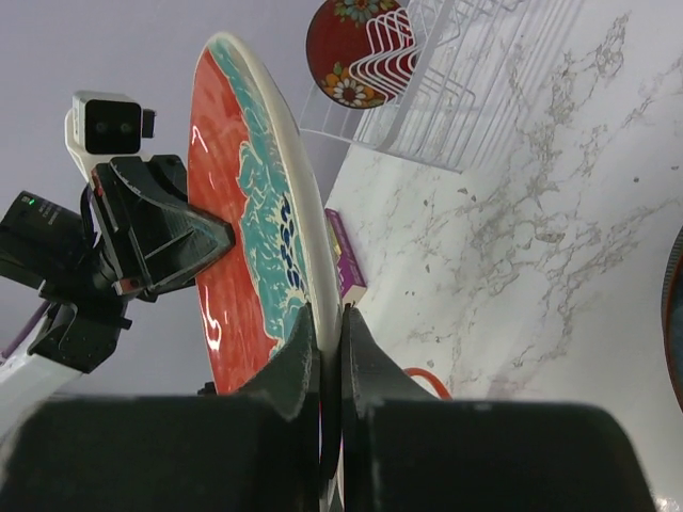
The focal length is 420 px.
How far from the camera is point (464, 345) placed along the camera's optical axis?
1.264ft

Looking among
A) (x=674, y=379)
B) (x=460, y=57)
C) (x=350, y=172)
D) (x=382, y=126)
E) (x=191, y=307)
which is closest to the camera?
(x=674, y=379)

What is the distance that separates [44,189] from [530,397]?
73.1 centimetres

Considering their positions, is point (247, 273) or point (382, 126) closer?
point (247, 273)

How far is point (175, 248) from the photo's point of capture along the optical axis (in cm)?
27.2

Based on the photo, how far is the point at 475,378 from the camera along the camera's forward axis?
36.4 cm

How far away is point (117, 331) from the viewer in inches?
14.93

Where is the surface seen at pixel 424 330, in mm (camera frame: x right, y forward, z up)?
(89, 440, -77)

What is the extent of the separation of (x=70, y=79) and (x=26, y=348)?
17.18 inches

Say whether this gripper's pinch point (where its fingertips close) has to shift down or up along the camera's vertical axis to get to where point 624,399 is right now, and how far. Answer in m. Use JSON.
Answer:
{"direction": "down", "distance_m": 0.068}

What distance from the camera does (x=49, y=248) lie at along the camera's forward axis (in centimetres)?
32.3

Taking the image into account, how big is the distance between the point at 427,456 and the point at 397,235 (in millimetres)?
509

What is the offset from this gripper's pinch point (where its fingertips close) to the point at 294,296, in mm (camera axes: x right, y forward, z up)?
(-17, 22, 5)

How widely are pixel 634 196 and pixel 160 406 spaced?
33.8 centimetres

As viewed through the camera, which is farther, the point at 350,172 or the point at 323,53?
the point at 350,172

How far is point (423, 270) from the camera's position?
0.469 metres

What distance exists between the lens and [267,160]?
0.177m

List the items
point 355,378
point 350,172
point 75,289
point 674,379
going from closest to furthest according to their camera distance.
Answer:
point 355,378
point 674,379
point 75,289
point 350,172

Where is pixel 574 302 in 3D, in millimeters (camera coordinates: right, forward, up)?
(172, 303, -33)

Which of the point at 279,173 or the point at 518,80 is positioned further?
the point at 518,80

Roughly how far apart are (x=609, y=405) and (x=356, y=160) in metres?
0.525

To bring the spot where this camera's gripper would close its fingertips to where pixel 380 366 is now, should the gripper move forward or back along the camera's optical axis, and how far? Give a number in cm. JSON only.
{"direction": "back", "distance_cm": 5.9}

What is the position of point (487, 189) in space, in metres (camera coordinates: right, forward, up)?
(0.147, 0.414, 0.067)

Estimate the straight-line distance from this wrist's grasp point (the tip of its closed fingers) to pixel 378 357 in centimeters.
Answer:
5.4

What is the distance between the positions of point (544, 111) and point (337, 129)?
459mm

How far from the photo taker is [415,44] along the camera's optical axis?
59.9 cm

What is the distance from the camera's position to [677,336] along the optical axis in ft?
0.713
